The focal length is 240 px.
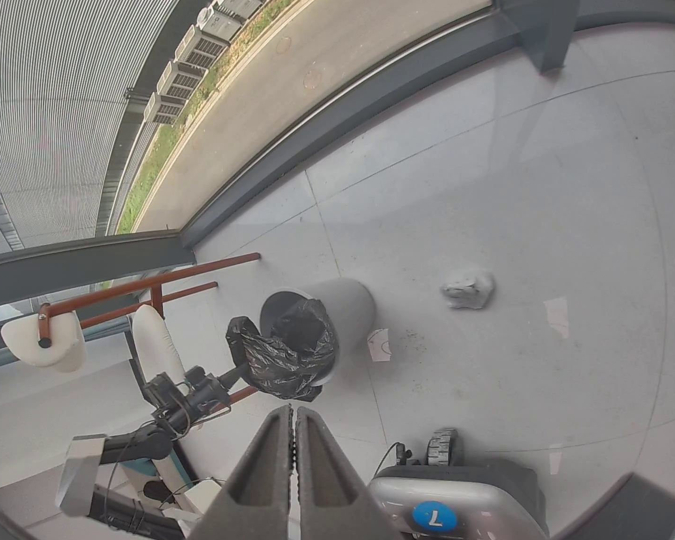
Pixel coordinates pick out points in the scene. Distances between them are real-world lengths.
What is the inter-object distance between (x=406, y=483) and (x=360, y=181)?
2.336ft

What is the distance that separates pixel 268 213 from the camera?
30.26 inches

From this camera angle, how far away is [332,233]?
0.667 m

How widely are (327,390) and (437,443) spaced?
0.394 meters

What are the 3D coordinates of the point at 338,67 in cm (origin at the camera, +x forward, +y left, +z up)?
(44.4, -1.9, 43.3)

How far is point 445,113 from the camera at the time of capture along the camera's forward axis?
0.471 m

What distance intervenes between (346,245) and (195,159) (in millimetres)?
516

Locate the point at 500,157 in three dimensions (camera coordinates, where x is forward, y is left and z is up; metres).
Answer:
(0.438, -0.337, 0.229)

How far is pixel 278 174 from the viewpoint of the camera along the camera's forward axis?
27.44 inches

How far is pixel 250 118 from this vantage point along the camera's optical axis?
526mm

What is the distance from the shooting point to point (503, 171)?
44.2 centimetres

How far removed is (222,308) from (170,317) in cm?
71.0

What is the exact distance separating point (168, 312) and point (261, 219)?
112.0 centimetres

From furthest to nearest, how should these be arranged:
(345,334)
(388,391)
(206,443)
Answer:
(206,443) > (388,391) > (345,334)

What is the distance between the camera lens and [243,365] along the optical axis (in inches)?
18.68

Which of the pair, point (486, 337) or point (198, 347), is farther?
point (198, 347)

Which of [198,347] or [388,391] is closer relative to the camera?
[388,391]

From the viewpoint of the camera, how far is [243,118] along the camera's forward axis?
52.3 centimetres

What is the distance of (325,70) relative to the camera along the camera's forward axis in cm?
44.2

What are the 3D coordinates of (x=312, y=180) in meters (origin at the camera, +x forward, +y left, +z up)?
(0.669, 0.065, 0.252)

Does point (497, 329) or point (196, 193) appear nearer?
point (497, 329)

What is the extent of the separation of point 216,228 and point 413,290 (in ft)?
2.584

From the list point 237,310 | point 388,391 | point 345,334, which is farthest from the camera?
point 237,310
